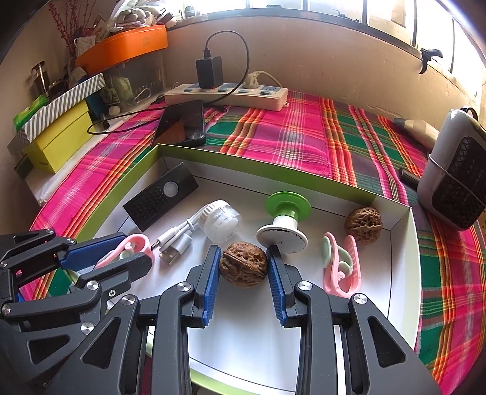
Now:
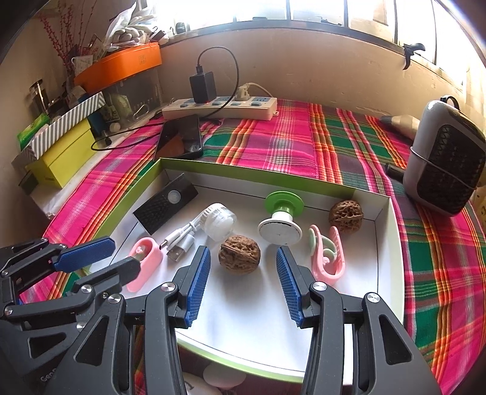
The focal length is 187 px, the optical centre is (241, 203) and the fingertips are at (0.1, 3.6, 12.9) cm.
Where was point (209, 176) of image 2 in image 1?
[211, 167]
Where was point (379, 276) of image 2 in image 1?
[392, 293]
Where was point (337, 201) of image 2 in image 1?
[356, 207]
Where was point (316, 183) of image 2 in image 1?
[330, 184]
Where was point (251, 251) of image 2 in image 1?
[259, 263]
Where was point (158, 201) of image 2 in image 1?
[152, 193]
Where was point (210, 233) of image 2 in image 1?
[209, 234]
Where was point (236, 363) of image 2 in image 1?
[230, 386]
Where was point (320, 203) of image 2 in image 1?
[336, 207]
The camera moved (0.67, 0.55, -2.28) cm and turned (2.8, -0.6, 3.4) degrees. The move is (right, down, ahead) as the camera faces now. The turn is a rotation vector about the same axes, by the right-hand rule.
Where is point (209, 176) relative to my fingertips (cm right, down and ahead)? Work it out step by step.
Same point in image 1: (211, 167)
Lens distortion: small
Corrected for the turn = (211, 167) rotated by (-2.8, 0.6, -3.4) degrees = (211, 178)
Parallax in x = 211 - 209 = 2 px, too small to triangulate
Depth ≈ 18.9 cm
Right of the camera ≈ -3.4 cm
Down from the camera ≈ -2.8 cm
Offset = (right, down, depth) - fingertips = (-3.4, -2.8, 18.9) - (0.1, 3.6, 12.9) = (-3.5, -6.4, 6.0) cm
Between the fingers? no
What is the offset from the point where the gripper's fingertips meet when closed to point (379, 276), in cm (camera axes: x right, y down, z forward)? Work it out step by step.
Same point in image 1: (392, 293)
Lens distortion: too large to triangulate
Depth ≈ 11.5 cm
Right of the camera ≈ 11.4 cm
Down from the camera ≈ 6.1 cm
Offset = (right, down, depth) - fingertips = (11.4, 6.1, 11.5) - (0.1, 3.6, 12.9) = (11.3, 2.5, -1.4) cm
Between the fingers? no
